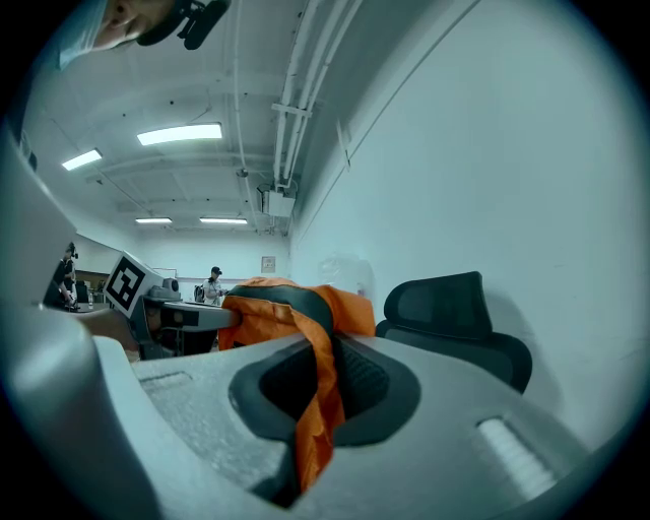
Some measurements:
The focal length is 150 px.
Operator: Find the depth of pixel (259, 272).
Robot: Measured from the camera, pixel (259, 272) is 4.96 meters away.
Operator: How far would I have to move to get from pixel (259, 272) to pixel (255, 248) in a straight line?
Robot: The distance of pixel (259, 272) from pixel (255, 248) is about 0.86 meters.
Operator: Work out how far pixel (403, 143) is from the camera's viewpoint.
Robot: Pixel (403, 143) appears at a camera distance of 0.62 meters.
